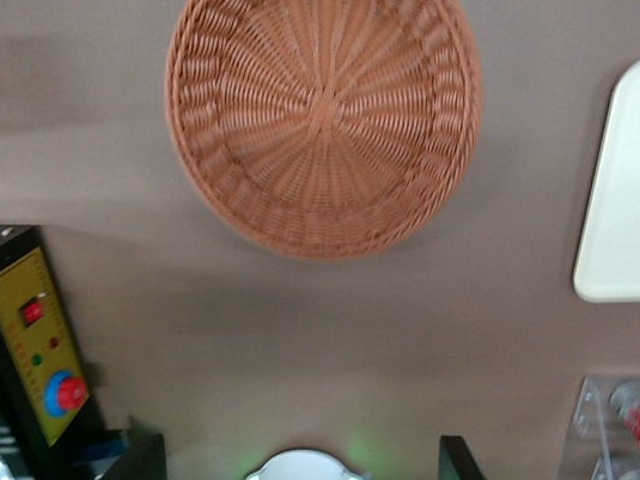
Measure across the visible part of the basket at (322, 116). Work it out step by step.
Physical size ≈ 28.9 cm
Opposite edges: (171, 129), (476, 129)
Size in the image = 476 - 171 = 305 px
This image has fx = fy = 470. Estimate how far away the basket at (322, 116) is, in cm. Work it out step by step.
Depth = focal length × physical size / size in the image = 470 × 28.9 / 305 = 44.5 cm
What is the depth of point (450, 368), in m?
0.634
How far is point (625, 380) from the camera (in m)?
0.636
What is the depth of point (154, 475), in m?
0.142
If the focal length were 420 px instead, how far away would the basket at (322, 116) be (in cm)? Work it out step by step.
Depth = focal length × physical size / size in the image = 420 × 28.9 / 305 = 39.8 cm
